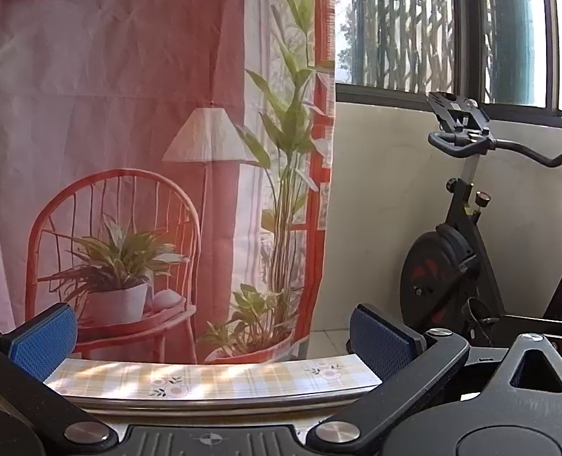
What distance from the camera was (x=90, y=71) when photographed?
2.258ft

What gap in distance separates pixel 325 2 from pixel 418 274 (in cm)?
106.3

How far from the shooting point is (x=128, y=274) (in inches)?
33.66

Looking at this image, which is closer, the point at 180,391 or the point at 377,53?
the point at 180,391

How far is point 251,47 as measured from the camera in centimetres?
96.3

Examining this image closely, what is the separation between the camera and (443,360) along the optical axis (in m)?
0.088

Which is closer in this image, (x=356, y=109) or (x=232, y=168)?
(x=232, y=168)

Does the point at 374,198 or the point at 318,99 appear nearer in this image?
the point at 318,99

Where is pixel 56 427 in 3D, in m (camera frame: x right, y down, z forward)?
(-0.036, 0.034, 0.058)

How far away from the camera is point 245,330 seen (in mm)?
1188

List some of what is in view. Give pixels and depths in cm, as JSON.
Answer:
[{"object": "yellow checked cloth", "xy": [219, 380], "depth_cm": 68.8}, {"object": "printed fabric backdrop", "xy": [105, 106], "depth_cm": 73.0}, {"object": "exercise bike", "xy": [464, 249], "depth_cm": 138.3}]

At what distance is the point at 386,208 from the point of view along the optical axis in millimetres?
1780

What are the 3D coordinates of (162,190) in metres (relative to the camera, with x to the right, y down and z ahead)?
(-0.249, -0.080, 0.874)

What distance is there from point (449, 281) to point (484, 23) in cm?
123.4

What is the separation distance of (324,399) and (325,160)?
0.813m

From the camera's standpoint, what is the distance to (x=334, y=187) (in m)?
1.706

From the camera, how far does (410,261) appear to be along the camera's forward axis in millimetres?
1715

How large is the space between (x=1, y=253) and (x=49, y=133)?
0.782 ft
